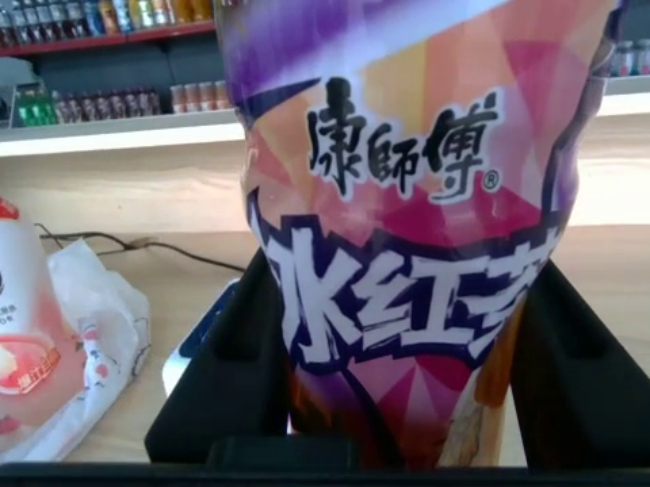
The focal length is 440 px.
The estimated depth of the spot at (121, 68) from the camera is 225.3 cm.
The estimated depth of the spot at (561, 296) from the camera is 8.8 cm.
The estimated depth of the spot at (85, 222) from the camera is 75.7 cm.
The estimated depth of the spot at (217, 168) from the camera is 64.0 cm.
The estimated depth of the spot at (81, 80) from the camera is 232.9 cm.
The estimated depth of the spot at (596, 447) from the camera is 6.0 cm.
